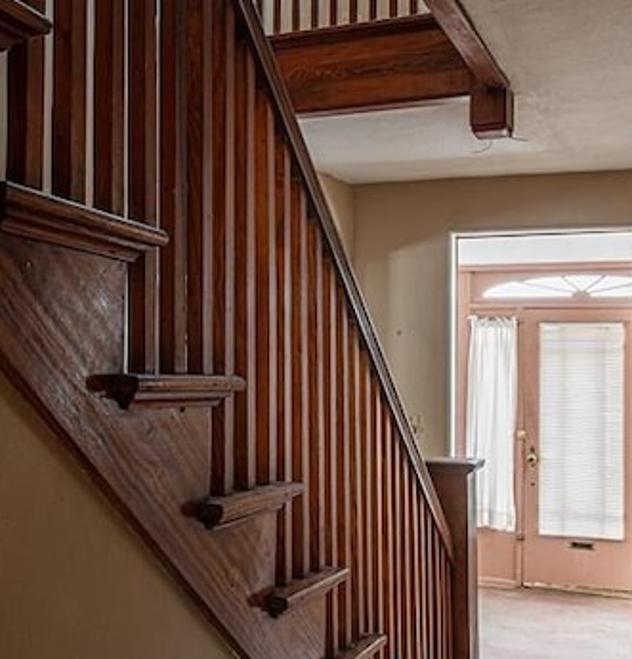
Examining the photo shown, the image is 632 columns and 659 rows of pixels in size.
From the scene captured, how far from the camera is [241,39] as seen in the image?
1446 millimetres

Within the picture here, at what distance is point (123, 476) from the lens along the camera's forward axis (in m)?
1.10

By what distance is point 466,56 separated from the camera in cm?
244

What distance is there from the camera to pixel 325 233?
5.64 feet

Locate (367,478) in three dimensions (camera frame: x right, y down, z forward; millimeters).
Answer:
(114, 326, 1900)

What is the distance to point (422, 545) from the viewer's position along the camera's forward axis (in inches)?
91.0

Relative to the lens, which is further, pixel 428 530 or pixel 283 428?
pixel 428 530

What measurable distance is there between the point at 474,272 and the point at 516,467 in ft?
4.81

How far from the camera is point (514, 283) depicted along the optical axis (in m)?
6.41

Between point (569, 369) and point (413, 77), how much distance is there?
13.0 feet

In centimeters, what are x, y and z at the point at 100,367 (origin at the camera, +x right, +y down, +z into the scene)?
(-26, 5, 106)

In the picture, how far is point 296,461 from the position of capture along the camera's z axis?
62.9 inches

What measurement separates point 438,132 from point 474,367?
330 centimetres

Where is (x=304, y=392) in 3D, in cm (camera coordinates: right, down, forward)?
(-2, 12, 163)

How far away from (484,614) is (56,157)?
5089mm

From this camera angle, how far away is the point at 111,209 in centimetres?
111

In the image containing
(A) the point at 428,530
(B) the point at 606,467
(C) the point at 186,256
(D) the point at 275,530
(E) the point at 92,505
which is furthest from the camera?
(B) the point at 606,467

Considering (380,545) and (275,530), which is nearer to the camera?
(275,530)

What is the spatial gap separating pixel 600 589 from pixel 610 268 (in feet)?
7.31

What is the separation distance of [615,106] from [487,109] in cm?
52

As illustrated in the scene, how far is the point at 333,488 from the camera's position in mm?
1735

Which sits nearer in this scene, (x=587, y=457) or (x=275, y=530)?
(x=275, y=530)

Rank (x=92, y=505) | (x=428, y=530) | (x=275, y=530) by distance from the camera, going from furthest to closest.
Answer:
1. (x=428, y=530)
2. (x=275, y=530)
3. (x=92, y=505)
